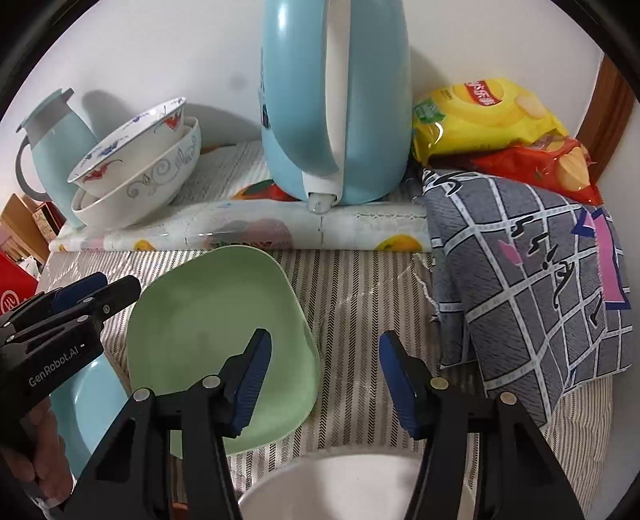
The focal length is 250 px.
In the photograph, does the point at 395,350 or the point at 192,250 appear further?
the point at 192,250

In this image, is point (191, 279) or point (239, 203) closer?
point (191, 279)

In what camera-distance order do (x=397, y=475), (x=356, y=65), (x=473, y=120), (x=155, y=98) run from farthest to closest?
(x=155, y=98) > (x=473, y=120) > (x=356, y=65) > (x=397, y=475)

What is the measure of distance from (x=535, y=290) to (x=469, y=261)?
6.6cm

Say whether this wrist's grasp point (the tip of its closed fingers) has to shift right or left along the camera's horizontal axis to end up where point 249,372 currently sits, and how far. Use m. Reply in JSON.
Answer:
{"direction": "left", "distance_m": 0.029}

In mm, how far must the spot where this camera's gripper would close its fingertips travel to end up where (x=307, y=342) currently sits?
19

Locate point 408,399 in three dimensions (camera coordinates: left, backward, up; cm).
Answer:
(-2.9, -7.4, -4.4)

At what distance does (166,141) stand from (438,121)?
0.899 ft

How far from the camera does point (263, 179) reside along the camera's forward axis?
257 mm

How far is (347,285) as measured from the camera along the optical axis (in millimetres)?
189

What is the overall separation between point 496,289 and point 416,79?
272mm

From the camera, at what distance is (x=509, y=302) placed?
0.349 ft

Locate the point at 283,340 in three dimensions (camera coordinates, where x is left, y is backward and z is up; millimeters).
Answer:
(28, -161, -45)

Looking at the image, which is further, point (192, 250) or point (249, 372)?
point (192, 250)

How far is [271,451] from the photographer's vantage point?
0.429ft

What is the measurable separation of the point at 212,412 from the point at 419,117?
26.9 centimetres

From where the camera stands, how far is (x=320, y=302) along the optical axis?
0.600 ft

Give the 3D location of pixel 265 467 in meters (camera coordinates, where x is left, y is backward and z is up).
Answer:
(0.040, -0.125, -0.131)

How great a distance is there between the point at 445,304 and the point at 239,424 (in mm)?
137

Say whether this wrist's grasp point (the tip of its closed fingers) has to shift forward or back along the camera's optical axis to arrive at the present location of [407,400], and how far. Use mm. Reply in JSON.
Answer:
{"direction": "back", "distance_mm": 54}

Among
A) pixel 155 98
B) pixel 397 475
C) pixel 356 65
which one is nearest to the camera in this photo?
pixel 397 475

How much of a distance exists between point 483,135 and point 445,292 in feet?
0.540

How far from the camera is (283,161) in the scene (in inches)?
7.54

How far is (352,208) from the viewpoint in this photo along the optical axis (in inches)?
7.62

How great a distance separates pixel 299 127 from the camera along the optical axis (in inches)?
4.03

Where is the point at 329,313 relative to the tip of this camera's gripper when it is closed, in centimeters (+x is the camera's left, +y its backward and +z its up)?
(-0.2, -4.9, 0.7)

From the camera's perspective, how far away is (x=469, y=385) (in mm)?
144
